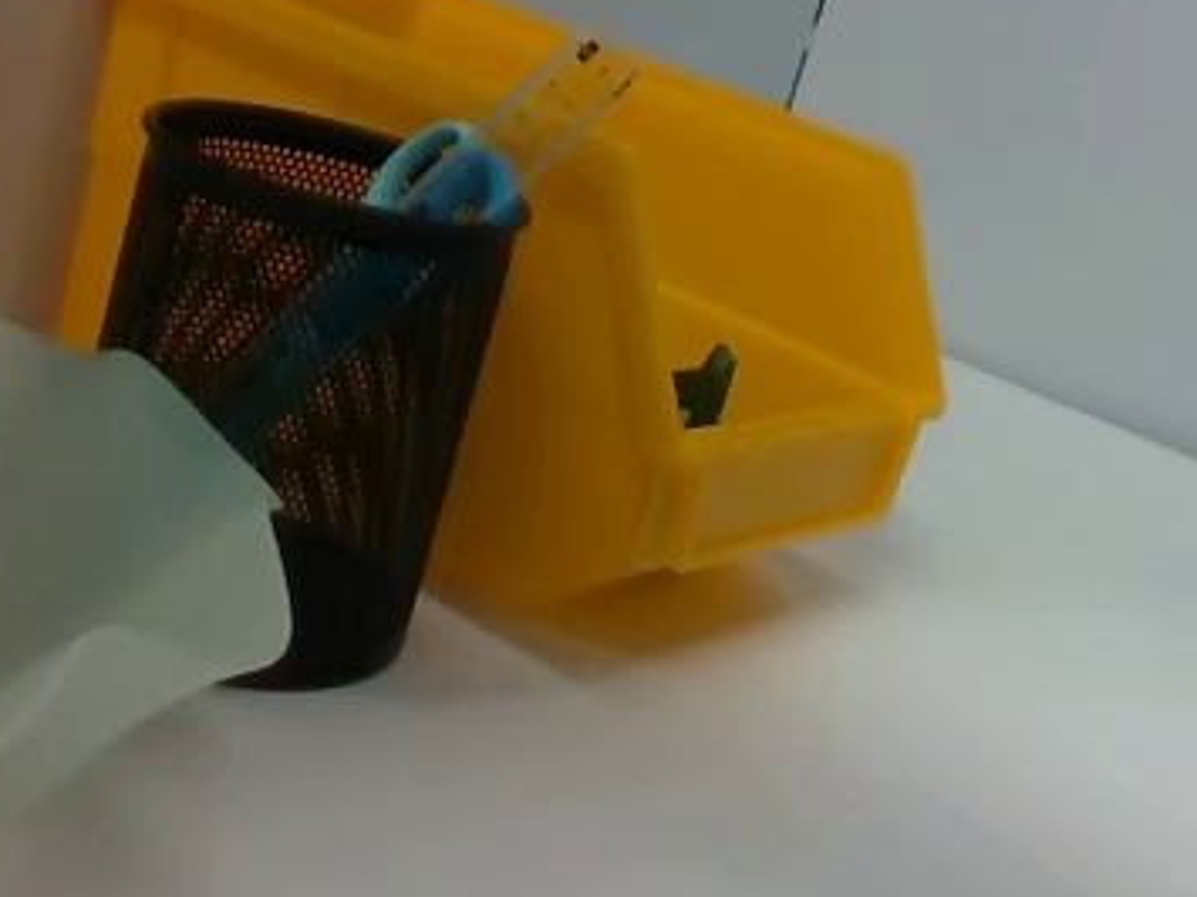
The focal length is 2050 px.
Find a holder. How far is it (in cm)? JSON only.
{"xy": [315, 386], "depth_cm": 41.4}
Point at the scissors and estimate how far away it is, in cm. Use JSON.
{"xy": [440, 180], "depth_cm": 43.5}
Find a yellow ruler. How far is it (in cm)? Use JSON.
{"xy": [561, 96], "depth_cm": 43.7}
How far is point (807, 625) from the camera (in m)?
0.554
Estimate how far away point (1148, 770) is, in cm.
52.7
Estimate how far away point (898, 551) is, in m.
0.640
